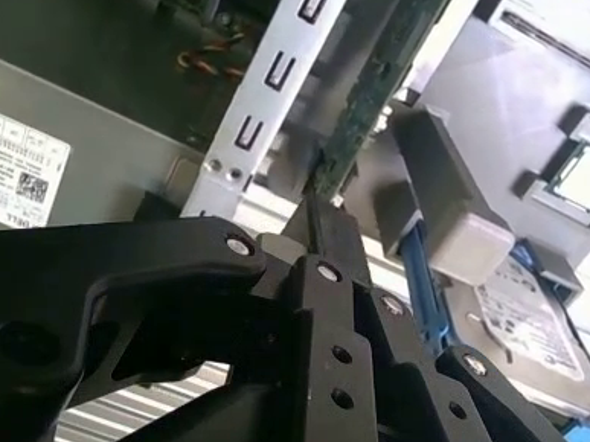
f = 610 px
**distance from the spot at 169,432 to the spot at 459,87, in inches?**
12.4 inches.

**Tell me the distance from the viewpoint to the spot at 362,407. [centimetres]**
8.1 centimetres.

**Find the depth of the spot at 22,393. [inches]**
2.5 inches.

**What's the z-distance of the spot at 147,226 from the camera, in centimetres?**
10.4 centimetres.

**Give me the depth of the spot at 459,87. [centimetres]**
34.9 centimetres.

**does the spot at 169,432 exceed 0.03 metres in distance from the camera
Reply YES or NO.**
YES.

